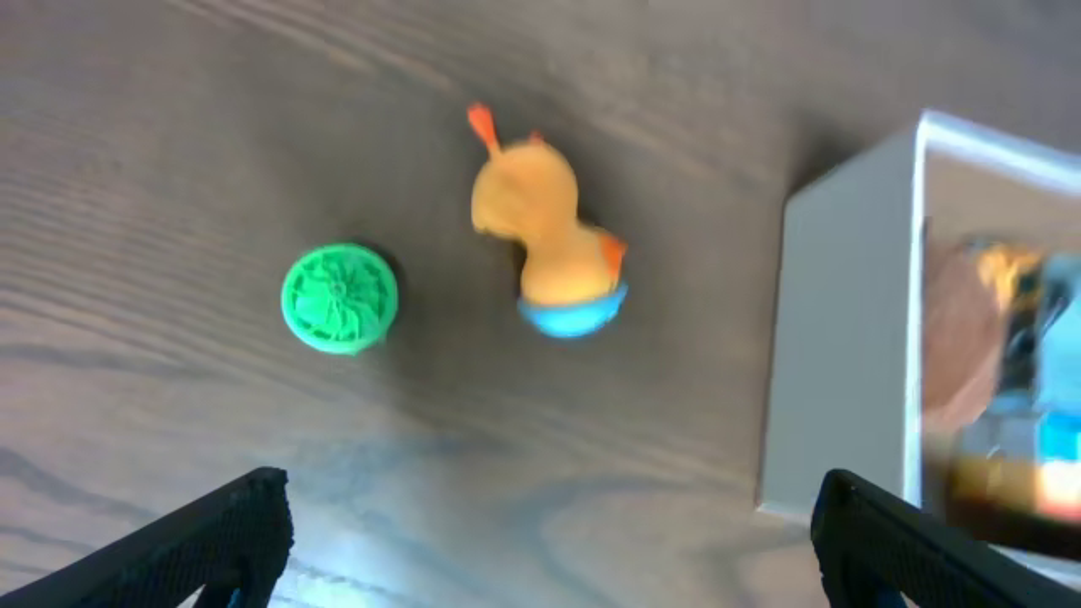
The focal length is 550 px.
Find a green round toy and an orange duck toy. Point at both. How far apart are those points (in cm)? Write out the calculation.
Green round toy: at (340, 287), depth ≈ 25.2 cm
Orange duck toy: at (527, 184), depth ≈ 26.0 cm
Gap in the image plane ≈ 9.9 cm
Depth gap = 26.0 - 25.2 = 0.8 cm
Straight-line distance = √(gap in the image plane² + depth gap²) = √(9.9² + 0.8²) = 9.9 cm
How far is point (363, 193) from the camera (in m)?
0.292
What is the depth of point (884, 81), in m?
0.383
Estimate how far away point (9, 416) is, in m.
0.239
